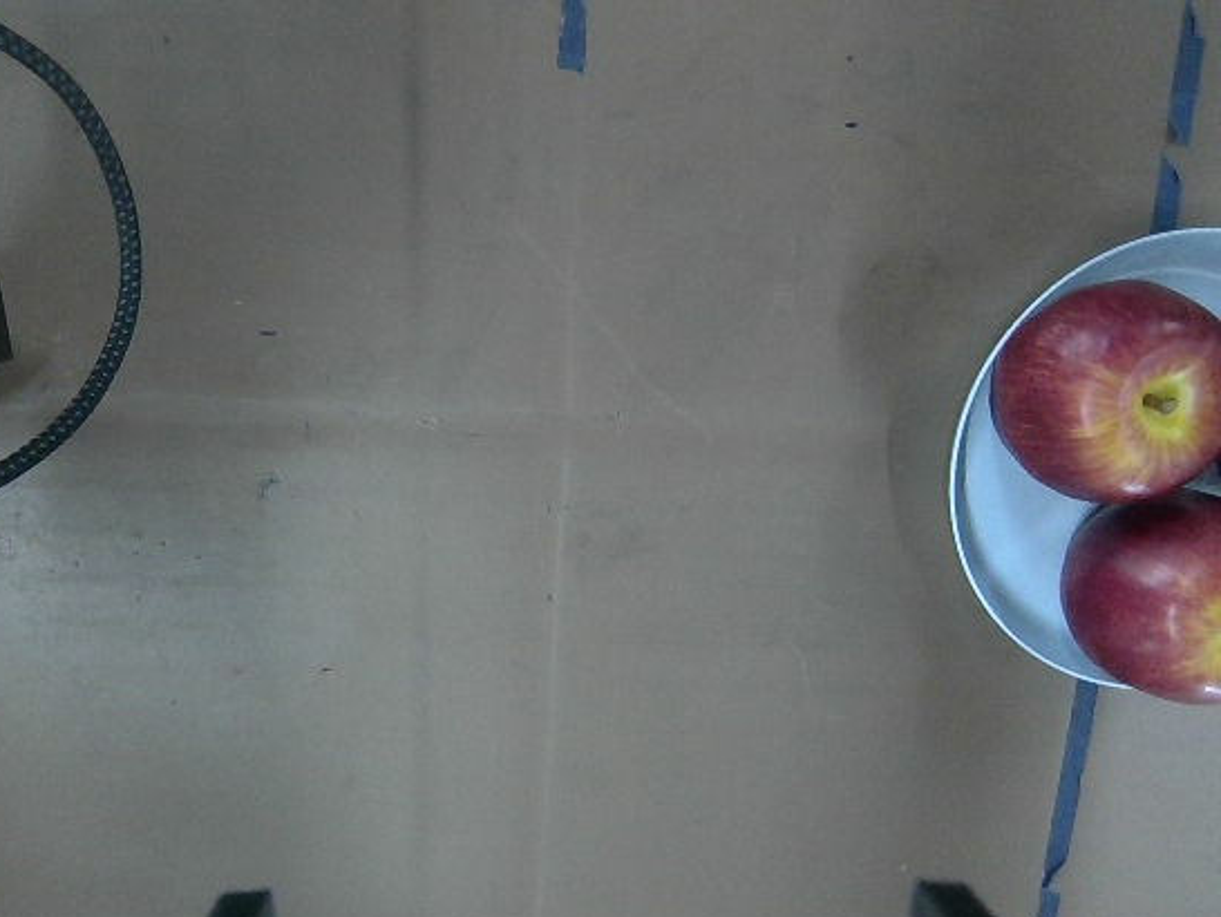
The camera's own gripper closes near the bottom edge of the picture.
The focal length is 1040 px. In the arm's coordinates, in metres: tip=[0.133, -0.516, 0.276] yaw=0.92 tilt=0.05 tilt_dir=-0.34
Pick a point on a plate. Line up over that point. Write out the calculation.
Plate: pixel (1014, 526)
Spot straight below the gripper: (533, 577)
Offset right in the picture: about 0.198 m
Offset up in the picture: about 0.019 m
Picture right, in the arm's axes = (cos(yaw), sin(yaw)) = (cos(0.92), sin(0.92)) = (0.606, 0.796)
Picture up, in the arm's axes = (-sin(yaw), cos(yaw)) = (-0.796, 0.606)
Move = offset right * picture right + offset up * picture up = 0.198 * (0.606, 0.796) + 0.019 * (-0.796, 0.606) = (0.105, 0.169) m
Goal = tip + move = (0.133, -0.516) + (0.105, 0.169) = (0.238, -0.347) m
Length of the move = sqrt(0.105^2 + 0.169^2) = 0.199 m
Lined up before moving (within 0.02 m)? 0.199 >= 0.02, so no
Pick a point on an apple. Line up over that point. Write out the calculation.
Apple: pixel (1110, 379)
Spot straight below the gripper: (533, 577)
Offset right in the picture: about 0.194 m
Offset up in the picture: about 0.079 m
Picture right, in the arm's axes = (cos(yaw), sin(yaw)) = (cos(0.92), sin(0.92)) = (0.606, 0.796)
Picture up, in the arm's axes = (-sin(yaw), cos(yaw)) = (-0.796, 0.606)
Move = offset right * picture right + offset up * picture up = 0.194 * (0.606, 0.796) + 0.079 * (-0.796, 0.606) = (0.055, 0.202) m
Goal = tip + move = (0.133, -0.516) + (0.055, 0.202) = (0.188, -0.314) m
Length of the move = sqrt(0.055^2 + 0.202^2) = 0.209 m
Lined up before moving (within 0.02 m)? 0.209 >= 0.02, so no
